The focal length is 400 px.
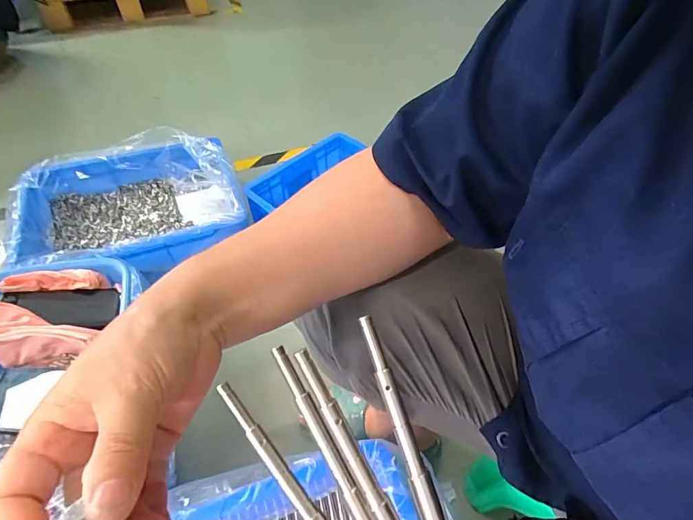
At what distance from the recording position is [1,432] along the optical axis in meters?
0.469

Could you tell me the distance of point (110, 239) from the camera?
87.2 centimetres

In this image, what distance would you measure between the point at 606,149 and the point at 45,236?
3.185 ft

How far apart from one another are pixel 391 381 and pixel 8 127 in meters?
1.721

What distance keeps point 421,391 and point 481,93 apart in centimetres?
25.6

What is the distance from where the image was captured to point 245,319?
0.240 meters

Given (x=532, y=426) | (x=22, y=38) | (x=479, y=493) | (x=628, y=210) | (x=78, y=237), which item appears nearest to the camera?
(x=628, y=210)

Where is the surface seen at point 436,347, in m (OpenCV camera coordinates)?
(0.078, 0.076, 0.341)

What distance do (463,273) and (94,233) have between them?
0.853m

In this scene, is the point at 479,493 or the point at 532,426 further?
the point at 479,493

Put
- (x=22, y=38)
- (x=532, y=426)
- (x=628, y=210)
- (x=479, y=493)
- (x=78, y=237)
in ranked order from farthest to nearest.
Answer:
(x=22, y=38)
(x=78, y=237)
(x=479, y=493)
(x=532, y=426)
(x=628, y=210)

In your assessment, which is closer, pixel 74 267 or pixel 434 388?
pixel 434 388

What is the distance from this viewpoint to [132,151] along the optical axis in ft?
3.055

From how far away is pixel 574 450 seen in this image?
8.36 inches

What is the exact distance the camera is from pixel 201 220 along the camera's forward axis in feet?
2.962

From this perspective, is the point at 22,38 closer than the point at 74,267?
No

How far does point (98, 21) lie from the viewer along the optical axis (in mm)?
1520

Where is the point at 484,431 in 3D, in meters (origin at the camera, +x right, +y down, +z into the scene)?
(0.128, 0.159, 0.361)

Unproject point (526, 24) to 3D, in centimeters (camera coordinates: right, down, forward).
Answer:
(9.3, -12.0, 19.9)

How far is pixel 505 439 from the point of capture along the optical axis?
0.353 metres

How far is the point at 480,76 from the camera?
0.725 feet

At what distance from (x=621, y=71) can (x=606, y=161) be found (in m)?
0.035

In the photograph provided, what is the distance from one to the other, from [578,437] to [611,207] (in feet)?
0.409
